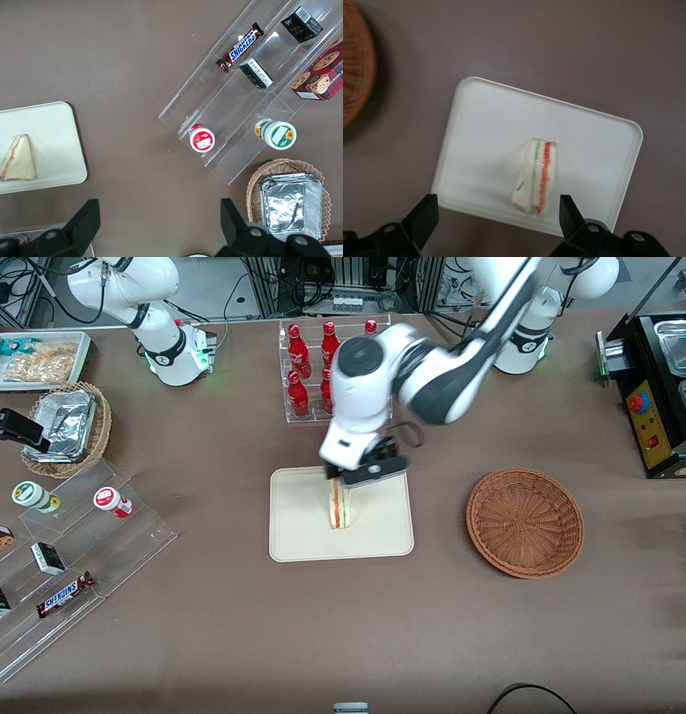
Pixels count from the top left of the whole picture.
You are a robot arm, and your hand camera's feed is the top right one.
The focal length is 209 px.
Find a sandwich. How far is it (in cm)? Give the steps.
Position in the image: (537, 176)
Opposite edges: (527, 212), (543, 139)
Apparent size = sqrt((543 - 527)^2 + (212 - 139)^2) = 75 px
Physical size ≈ 14.1 cm
Distance = focal length * physical size / apparent size = 209 * 14.1 / 75 = 39.3 cm
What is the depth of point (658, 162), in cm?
42.7
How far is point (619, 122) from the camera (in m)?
0.418
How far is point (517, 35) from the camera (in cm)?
40.1
